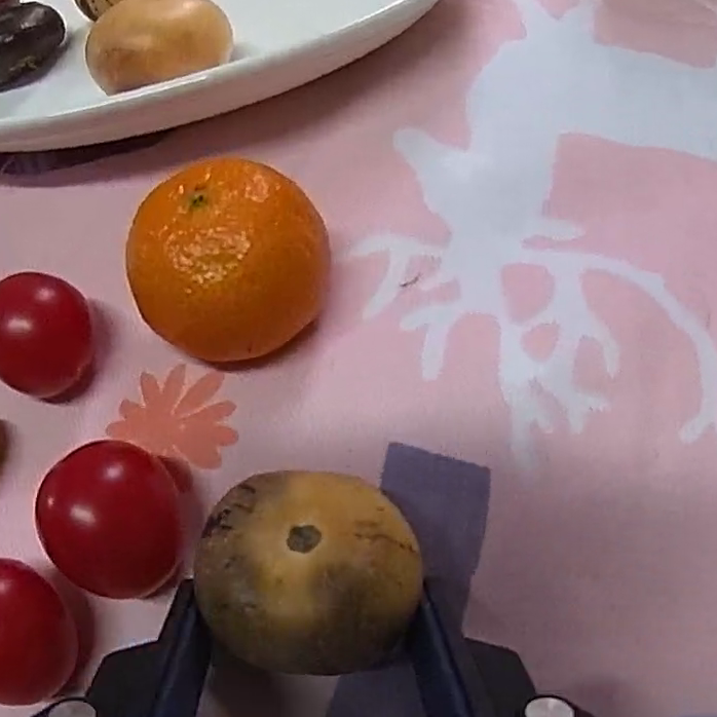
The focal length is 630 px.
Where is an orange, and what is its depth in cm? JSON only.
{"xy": [227, 240], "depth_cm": 12.3}
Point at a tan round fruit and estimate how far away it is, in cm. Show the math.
Position in the image: (307, 561)
Endpoints: (195, 573), (422, 573)
Apparent size = 422 - 195 = 227 px
Real size ≈ 4.0 cm
Depth = focal length · real size / apparent size = 630 · 4.0 / 227 = 11.1 cm
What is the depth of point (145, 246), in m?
0.129
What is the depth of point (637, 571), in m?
0.122
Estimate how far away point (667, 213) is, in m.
0.151
